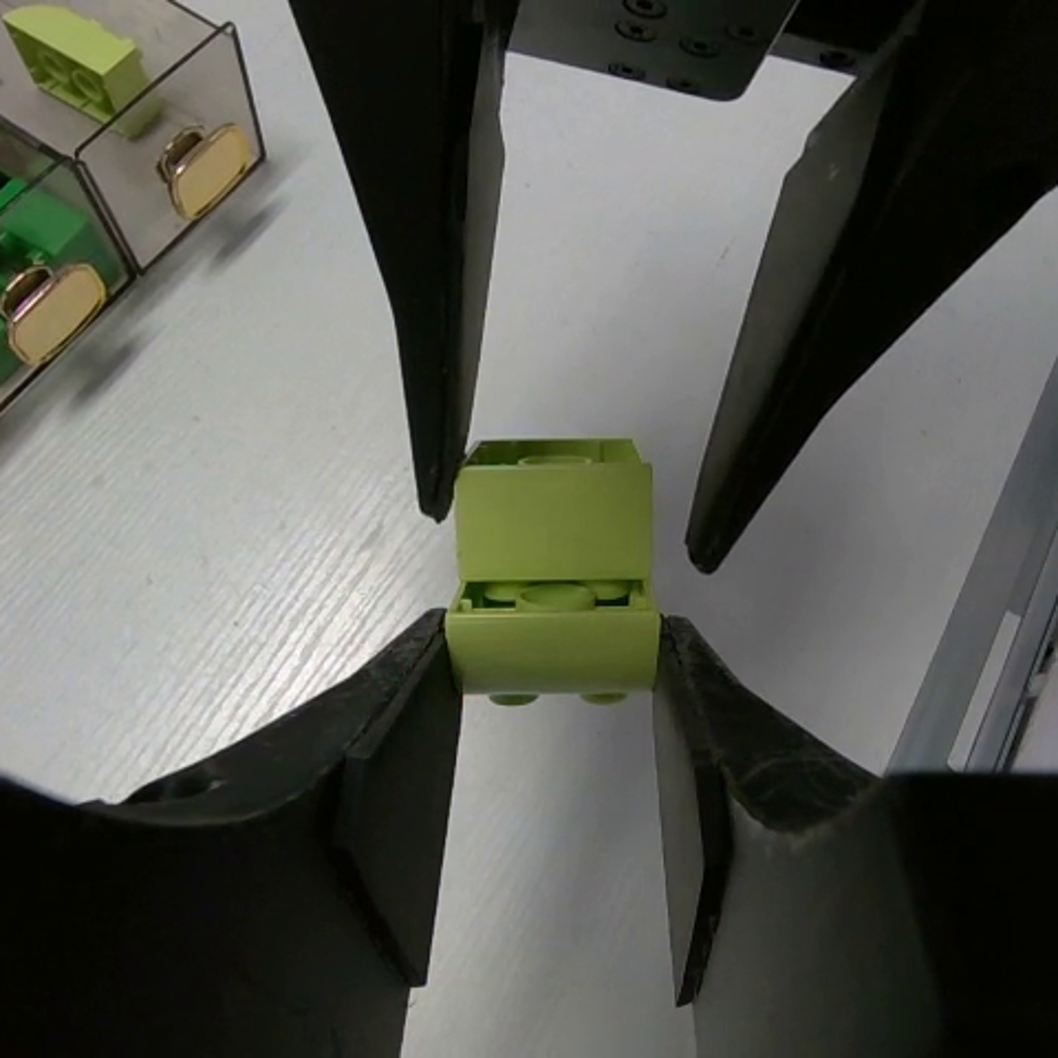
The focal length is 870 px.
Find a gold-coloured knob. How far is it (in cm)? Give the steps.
Location: (201, 166)
Edge pixels: (169, 195), (240, 125)
Apparent size = sqrt((240 - 169)^2 + (195 - 125)^2) = 100 px
Physical size ≈ 3.9 cm
Depth = focal length * physical size / apparent size = 870 * 3.9 / 100 = 33.9 cm
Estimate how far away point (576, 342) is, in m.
0.363
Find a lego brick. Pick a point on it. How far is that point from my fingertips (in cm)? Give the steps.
Where the fingertips would meet: at (558, 634), depth ≈ 14.9 cm
Lego brick: at (545, 508), depth ≈ 14.1 cm
Forward = object depth - fingertip depth = 14.1 - 14.9 = -0.8 cm
Right of the fingertips ≈ -0.2 cm
Down from the fingertips ≈ -2.1 cm
Straight-line distance = sqrt(forward^2 + right^2 + down^2) = sqrt((-0.8)^2 + (-0.2)^2 + (-2.1)^2) = 2.3 cm
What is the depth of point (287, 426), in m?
0.333
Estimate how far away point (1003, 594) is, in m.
0.355
